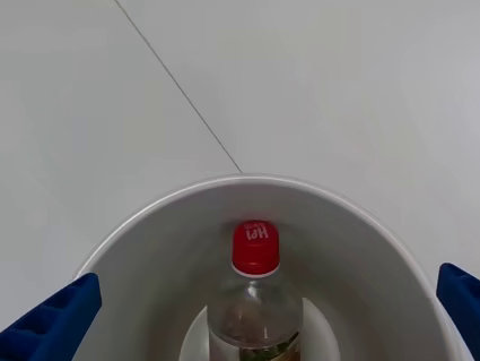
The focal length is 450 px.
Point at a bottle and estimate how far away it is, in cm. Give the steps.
Location: (254, 327)
Opposite edges: (210, 349), (299, 349)
Apparent span = 299 − 210 = 89 px
Actual span ≈ 6.0 cm
Depth = focal length × actual span ÷ apparent span = 450 × 6.0 ÷ 89 = 30.3 cm
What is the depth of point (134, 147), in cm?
51.4
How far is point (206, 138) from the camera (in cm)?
51.7
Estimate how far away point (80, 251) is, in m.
0.466
